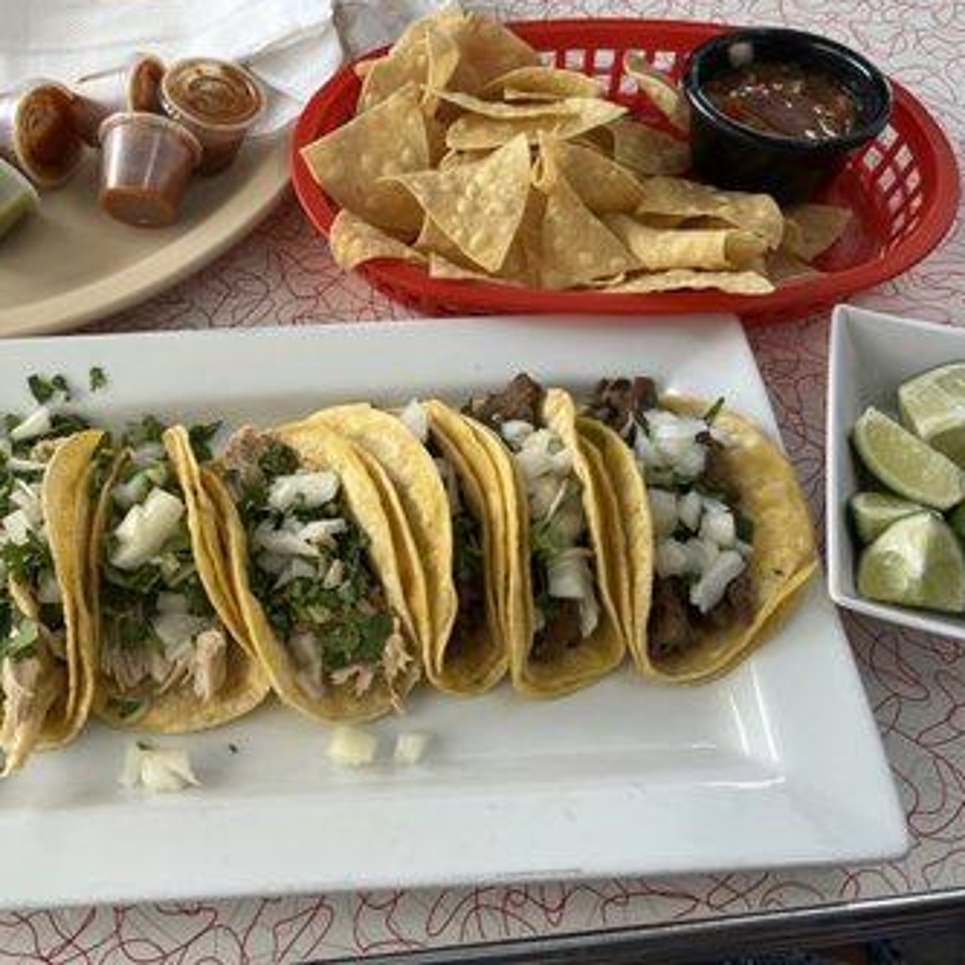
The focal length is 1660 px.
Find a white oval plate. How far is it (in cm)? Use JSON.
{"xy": [68, 215], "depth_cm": 69.5}
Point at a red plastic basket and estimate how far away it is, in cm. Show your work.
Location: (873, 189)
Edges: (294, 166), (954, 207)
Size in the image = sqrt((954 - 294)^2 + (207 - 166)^2) = 661 px
Real size: about 26.6 cm
Distance = focal length * real size / size in the image = 1660 * 26.6 / 661 = 66.8 cm
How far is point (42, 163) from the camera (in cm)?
69.1
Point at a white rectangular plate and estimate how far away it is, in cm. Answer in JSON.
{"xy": [273, 763], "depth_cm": 53.4}
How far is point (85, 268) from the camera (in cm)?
67.5
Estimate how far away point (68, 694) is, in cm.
53.9
